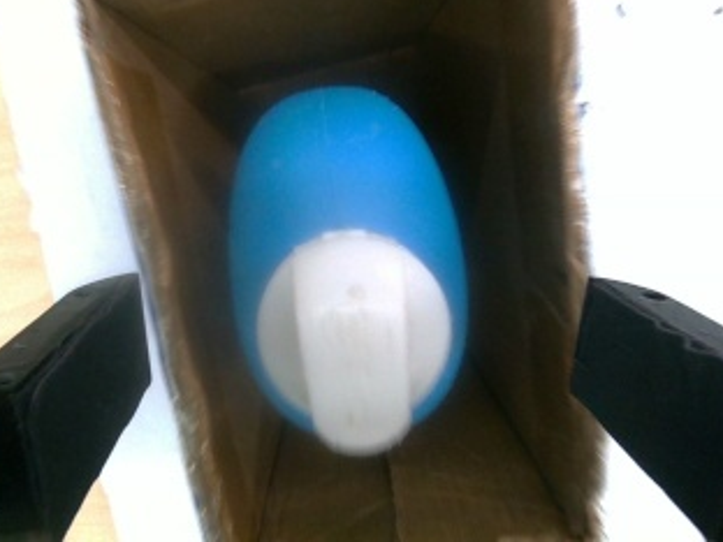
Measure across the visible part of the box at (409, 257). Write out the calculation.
Real span: about 9.8 cm
Edge pixels: (147, 275), (584, 246)
Span in pixels = sqrt((584 - 147)^2 + (275 - 246)^2) = 438 px
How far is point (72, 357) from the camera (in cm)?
7.1
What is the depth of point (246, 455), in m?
0.154
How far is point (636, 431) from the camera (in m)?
0.079
